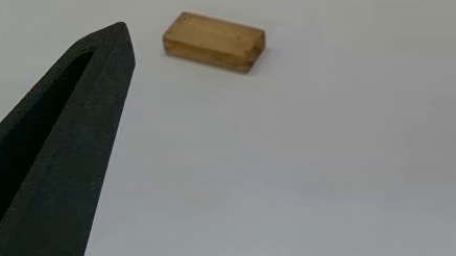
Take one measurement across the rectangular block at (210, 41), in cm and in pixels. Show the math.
Real size ≈ 6.0 cm
Edges: (166, 31), (261, 53)
Size in the image = √((261 − 166)² + (53 − 31)²) = 98 px
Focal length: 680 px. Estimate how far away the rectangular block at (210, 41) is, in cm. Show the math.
Distance from the camera = focal length × real size ÷ size in the image = 680 × 6.0 ÷ 98 = 41.6 cm
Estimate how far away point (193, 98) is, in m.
0.386
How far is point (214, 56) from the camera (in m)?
0.399
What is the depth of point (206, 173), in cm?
34.2
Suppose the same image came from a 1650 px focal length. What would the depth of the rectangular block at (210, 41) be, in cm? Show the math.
Distance from the camera = focal length × real size ÷ size in the image = 1650 × 6.0 ÷ 98 = 101.0 cm
